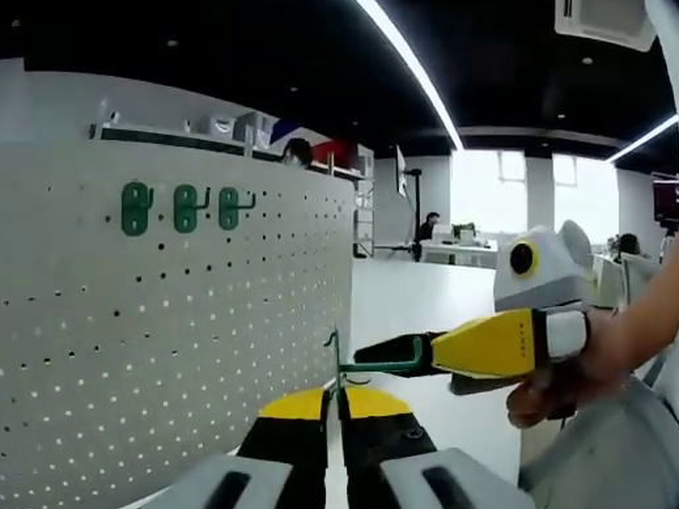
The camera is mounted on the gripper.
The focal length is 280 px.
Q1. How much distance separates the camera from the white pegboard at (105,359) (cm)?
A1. Approximately 16 cm.

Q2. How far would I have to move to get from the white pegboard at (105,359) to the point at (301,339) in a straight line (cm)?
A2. Approximately 28 cm.

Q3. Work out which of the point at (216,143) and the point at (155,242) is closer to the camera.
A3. The point at (155,242).

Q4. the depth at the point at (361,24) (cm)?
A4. Approximately 195 cm.

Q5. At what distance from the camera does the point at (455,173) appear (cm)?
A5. Approximately 523 cm.

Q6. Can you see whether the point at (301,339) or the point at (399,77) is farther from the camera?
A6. The point at (399,77).

